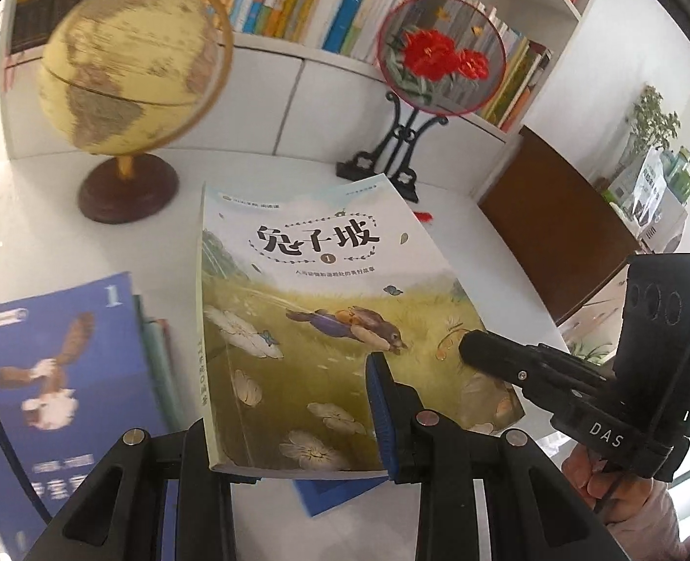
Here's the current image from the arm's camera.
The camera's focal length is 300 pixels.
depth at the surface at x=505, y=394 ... 15.4cm
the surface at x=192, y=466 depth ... 5.5cm
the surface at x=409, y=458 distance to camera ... 6.9cm
